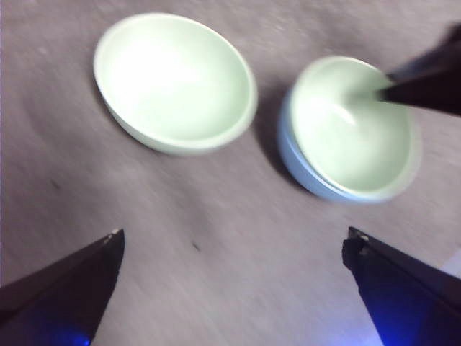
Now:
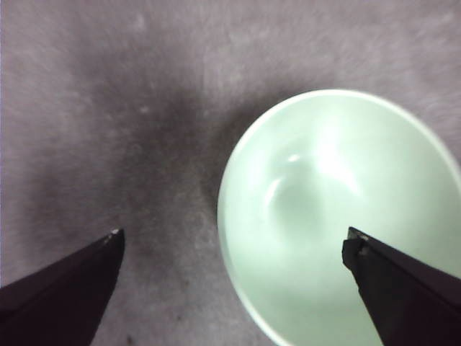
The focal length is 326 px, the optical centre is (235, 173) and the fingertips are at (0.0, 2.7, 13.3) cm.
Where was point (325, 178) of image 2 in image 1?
[170, 78]
